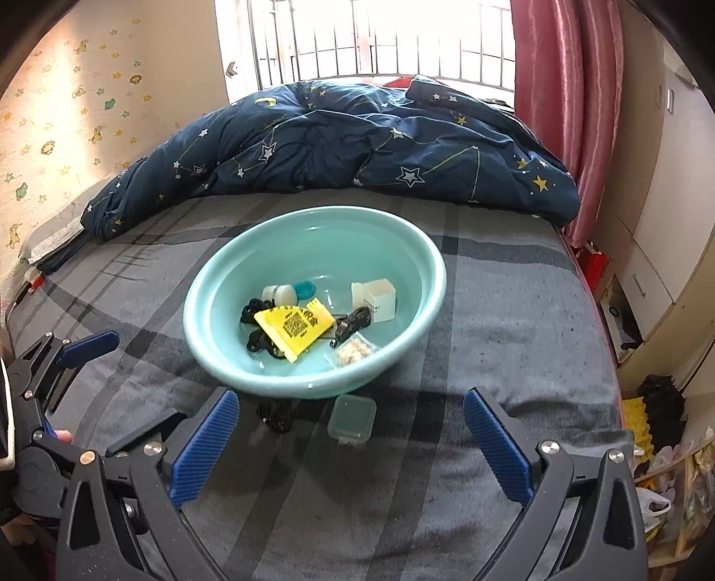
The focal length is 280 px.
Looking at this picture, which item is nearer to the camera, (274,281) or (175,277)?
(274,281)

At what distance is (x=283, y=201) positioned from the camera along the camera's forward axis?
598 millimetres

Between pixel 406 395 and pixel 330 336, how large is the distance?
0.380 feet

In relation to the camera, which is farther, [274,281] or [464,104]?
[464,104]

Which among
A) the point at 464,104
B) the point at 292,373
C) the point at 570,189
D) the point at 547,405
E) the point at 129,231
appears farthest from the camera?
the point at 129,231

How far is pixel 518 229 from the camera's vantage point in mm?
441

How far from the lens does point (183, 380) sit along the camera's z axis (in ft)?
0.95

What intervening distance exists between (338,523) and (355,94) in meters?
0.84

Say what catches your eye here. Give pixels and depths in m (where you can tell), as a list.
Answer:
- round teal basin (416,250): 0.290 m
- white cube box (376,299): 0.307 m
- grey plaid bedsheet (492,313): 0.319 m
- small clear case (352,419)
- yellow tag (293,329): 0.303 m

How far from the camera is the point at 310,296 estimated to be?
37.3 cm

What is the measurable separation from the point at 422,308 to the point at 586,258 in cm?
115.5

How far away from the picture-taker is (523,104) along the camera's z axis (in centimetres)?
66.4

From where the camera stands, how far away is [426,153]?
0.47 meters

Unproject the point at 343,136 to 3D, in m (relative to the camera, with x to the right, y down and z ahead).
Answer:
(-0.021, -0.379, 0.516)

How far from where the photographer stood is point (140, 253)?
55.2 cm

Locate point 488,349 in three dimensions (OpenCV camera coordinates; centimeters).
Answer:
(15.5, 4.5, 28.6)

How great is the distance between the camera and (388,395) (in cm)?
26.2

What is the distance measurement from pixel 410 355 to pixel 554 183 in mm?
488
